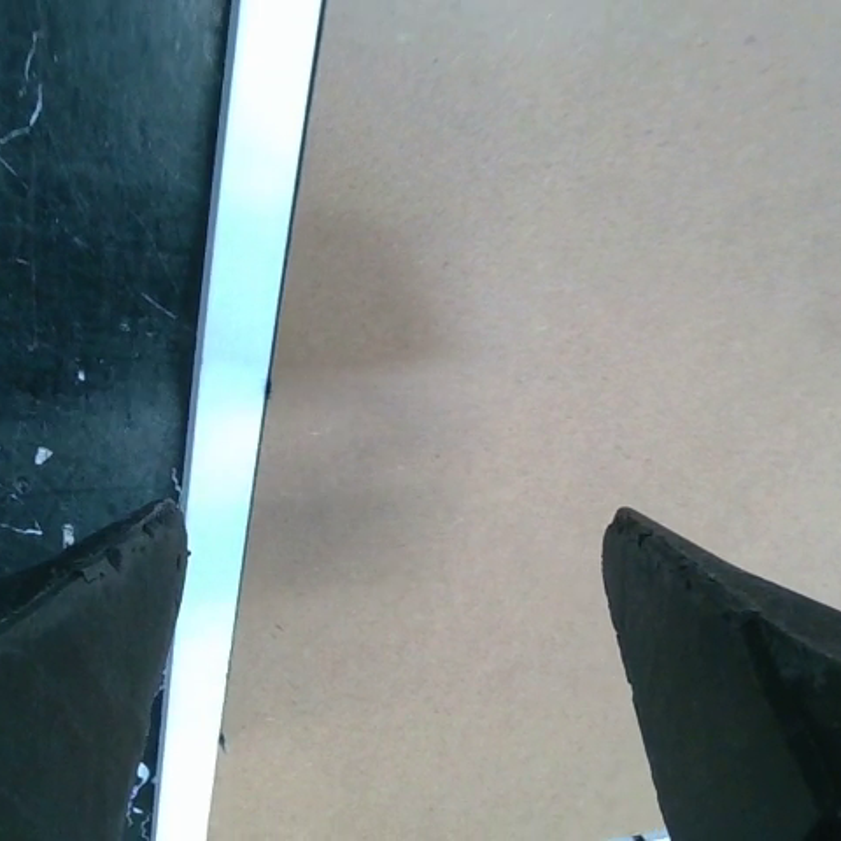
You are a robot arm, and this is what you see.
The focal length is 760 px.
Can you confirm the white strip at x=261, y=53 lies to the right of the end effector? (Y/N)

N.

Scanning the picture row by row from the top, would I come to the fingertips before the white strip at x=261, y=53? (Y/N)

N.

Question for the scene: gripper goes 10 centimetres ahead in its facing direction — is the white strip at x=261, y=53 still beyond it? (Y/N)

N.

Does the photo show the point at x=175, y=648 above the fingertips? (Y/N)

N.

